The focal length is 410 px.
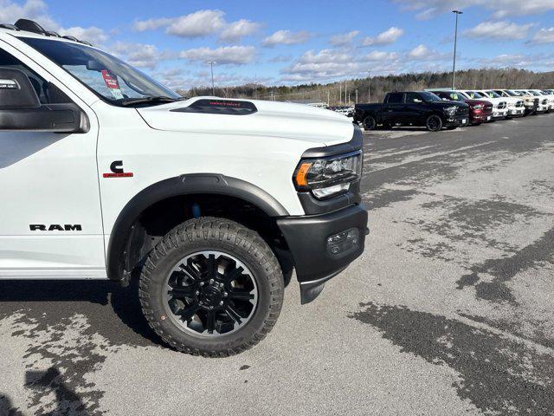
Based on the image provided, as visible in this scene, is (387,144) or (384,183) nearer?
(384,183)

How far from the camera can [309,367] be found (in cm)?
253

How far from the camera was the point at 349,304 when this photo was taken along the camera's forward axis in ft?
10.7

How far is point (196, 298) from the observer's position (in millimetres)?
2590

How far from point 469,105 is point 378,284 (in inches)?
713

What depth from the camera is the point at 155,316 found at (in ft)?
8.50

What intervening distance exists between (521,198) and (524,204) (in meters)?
0.41

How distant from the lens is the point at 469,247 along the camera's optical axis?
4.43 meters

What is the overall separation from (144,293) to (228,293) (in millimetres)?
529

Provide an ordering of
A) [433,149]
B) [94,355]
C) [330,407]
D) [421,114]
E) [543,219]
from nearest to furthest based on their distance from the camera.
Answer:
1. [330,407]
2. [94,355]
3. [543,219]
4. [433,149]
5. [421,114]

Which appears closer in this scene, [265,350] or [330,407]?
[330,407]

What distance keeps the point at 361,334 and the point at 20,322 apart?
2564 millimetres

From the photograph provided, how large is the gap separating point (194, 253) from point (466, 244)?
3.29 metres

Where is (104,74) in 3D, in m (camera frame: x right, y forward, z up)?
(-1.22, 2.87, 0.94)

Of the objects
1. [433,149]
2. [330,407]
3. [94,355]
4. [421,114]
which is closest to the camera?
[330,407]

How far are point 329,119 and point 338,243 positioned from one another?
937mm

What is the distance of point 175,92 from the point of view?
147 inches

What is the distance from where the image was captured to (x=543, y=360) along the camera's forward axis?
2.51 m

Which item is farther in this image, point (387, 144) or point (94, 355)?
point (387, 144)

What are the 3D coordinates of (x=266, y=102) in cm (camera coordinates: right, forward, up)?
(-9, 332, 86)

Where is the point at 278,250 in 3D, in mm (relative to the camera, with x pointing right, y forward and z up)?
(10, 3078, -325)

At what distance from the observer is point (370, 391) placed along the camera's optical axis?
231cm

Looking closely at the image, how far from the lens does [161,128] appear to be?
238 cm
